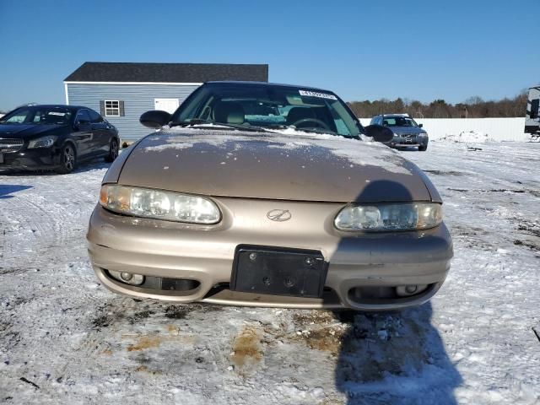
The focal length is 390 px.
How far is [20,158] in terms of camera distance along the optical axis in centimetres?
684

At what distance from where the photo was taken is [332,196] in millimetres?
1750

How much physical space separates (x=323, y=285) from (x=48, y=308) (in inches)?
64.1

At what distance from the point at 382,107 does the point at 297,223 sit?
48.8 m

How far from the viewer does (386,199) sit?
178 centimetres

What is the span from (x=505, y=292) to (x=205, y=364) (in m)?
2.05

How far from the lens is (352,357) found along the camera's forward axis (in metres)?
1.87

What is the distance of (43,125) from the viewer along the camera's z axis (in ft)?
24.6

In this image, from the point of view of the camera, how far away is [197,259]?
1642 mm

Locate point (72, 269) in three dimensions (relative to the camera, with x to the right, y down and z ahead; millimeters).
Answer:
(-1426, 485, 2816)

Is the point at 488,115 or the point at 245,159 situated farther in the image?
the point at 488,115

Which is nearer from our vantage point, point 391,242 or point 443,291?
point 391,242

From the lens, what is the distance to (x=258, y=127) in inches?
110

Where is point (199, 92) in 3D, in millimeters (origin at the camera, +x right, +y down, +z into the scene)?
(-612, -957, 3383)

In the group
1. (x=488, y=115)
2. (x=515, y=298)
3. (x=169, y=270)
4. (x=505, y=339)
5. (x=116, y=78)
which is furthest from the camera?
(x=488, y=115)

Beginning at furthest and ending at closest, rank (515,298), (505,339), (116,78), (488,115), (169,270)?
1. (488,115)
2. (116,78)
3. (515,298)
4. (505,339)
5. (169,270)

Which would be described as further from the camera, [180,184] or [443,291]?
[443,291]

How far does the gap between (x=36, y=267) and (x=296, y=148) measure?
2109 millimetres

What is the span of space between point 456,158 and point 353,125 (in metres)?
11.0

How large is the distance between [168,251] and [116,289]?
0.39 metres

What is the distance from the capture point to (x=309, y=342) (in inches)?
77.8

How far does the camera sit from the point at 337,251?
5.46 feet

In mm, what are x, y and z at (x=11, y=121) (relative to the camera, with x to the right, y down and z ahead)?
(-5254, -1654, 7906)
